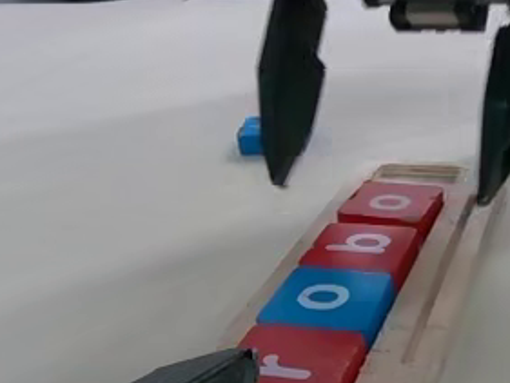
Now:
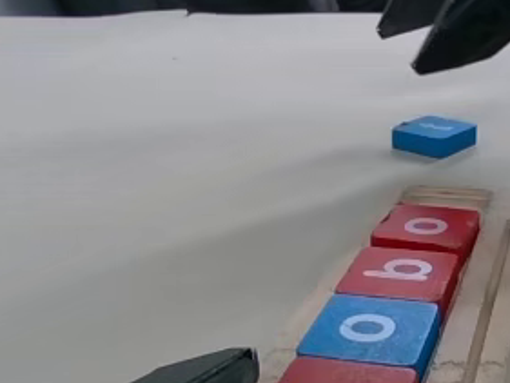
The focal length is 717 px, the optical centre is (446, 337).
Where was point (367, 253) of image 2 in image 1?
[332, 228]
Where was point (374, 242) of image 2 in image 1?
[340, 218]
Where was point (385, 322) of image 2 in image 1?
[340, 291]
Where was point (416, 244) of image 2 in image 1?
[378, 219]
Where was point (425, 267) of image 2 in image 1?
[384, 241]
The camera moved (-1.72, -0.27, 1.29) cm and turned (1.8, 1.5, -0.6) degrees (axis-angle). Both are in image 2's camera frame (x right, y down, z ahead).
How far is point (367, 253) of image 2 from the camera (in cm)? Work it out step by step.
Same point in image 1: (332, 228)
Lens distortion: small
Without the rotation = (332, 228) rotated by (-1.8, -1.5, 0.6) degrees = (314, 249)
Parallax in x = 314 - 367 = -53 px
Pixels from centre = 314 - 446 = -132 px
Depth = (focal length * move right - pixels from centre * move ahead) / parallax = (717 * (-1.72) - (-132) * 1.29) / (-53) = (-1233.24 - (-170.28)) / (-53) = -1062.96 / (-53) = 20.1 cm
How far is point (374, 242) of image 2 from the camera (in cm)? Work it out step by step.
Same point in image 1: (340, 218)
Lens distortion: small
Without the rotation = (340, 218) rotated by (-1.8, -1.5, 0.6) degrees = (322, 239)
Parallax in x = 322 - 374 = -52 px
Pixels from centre = 322 - 446 = -124 px
Depth = (focal length * move right - pixels from centre * move ahead) / parallax = (717 * (-1.72) - (-124) * 1.29) / (-52) = (-1233.24 - (-159.96)) / (-52) = -1073.28 / (-52) = 20.6 cm
